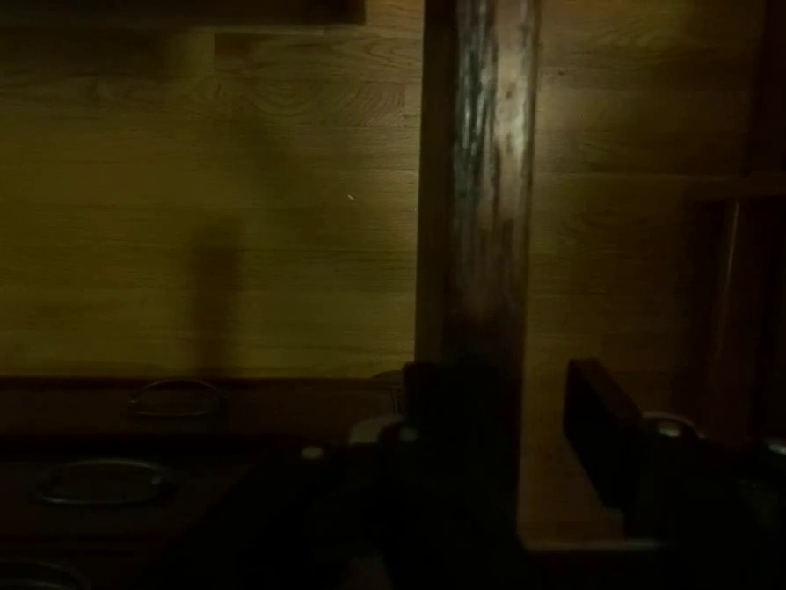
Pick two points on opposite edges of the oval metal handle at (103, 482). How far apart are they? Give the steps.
True span ≈ 9.9 cm
Edge pixels: (40, 482), (171, 482)
Span in pixels = 171 - 40 = 131 px
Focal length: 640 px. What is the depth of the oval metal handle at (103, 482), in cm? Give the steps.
Depth = focal length · true span / span in pixels = 640 · 9.9 / 131 = 48.4 cm
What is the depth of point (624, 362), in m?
0.96
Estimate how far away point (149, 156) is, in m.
0.89
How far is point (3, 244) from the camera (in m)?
0.90
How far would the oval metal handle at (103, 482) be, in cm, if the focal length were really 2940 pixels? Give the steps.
Depth = focal length · true span / span in pixels = 2940 · 9.9 / 131 = 222.2 cm
